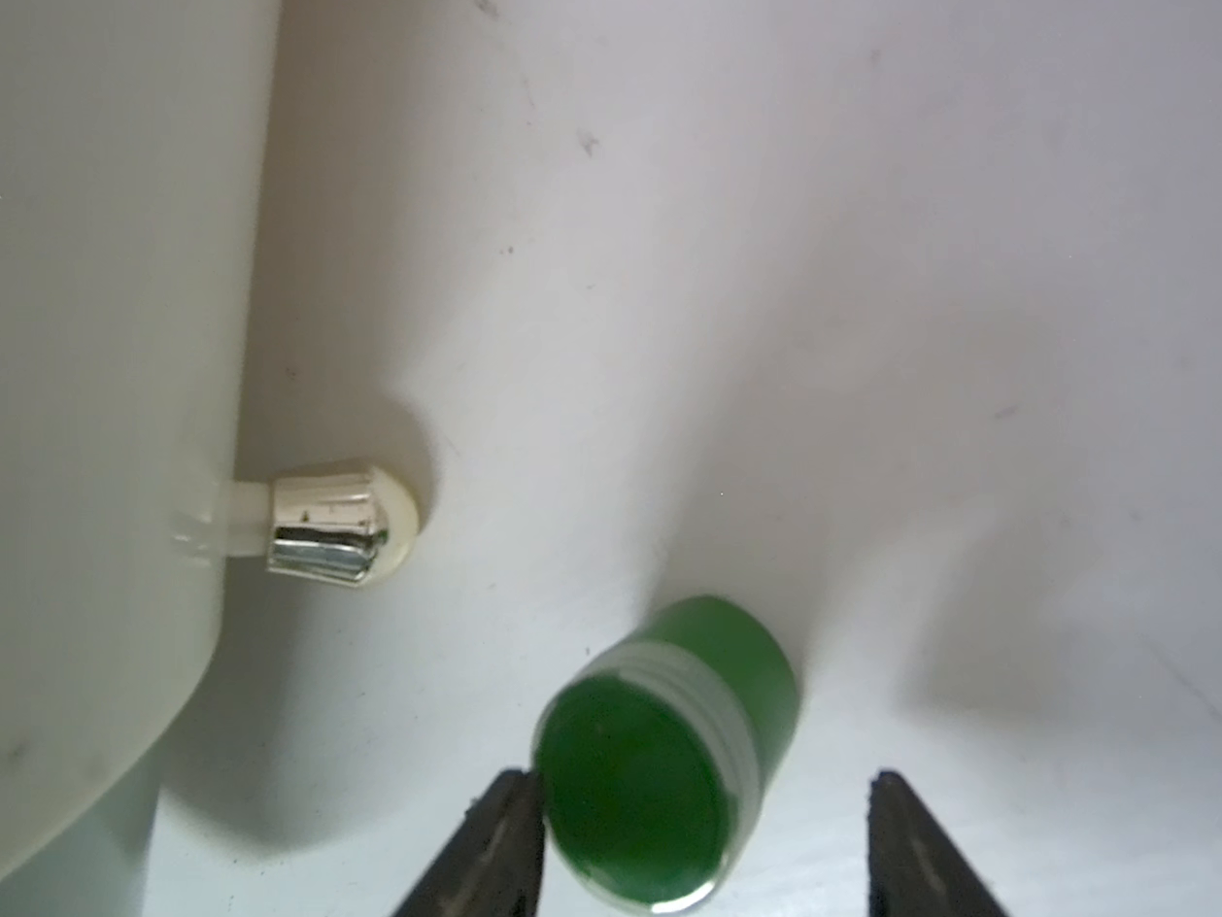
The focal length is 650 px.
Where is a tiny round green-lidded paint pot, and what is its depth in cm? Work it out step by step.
Pixel: (661, 735)
Endpoints: (563, 689), (759, 804)
Apparent span = √((759 - 563)² + (804 - 689)²) = 227 px
True span ≈ 3.2 cm
Distance = focal length · true span / apparent span = 650 · 3.2 / 227 = 9.2 cm
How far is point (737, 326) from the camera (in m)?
0.110
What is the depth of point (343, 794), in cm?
16.2
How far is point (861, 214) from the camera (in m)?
0.101
